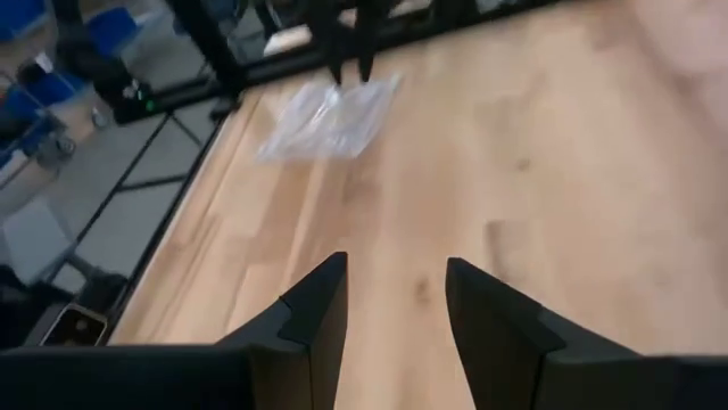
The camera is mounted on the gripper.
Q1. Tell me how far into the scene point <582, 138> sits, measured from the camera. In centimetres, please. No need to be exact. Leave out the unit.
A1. 31

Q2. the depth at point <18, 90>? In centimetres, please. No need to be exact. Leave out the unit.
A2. 267

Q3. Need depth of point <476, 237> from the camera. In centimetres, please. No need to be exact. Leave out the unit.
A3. 29

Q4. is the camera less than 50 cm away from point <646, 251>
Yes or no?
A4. yes

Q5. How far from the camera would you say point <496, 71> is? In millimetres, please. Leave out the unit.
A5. 409

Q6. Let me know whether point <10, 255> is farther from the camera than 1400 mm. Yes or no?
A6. no

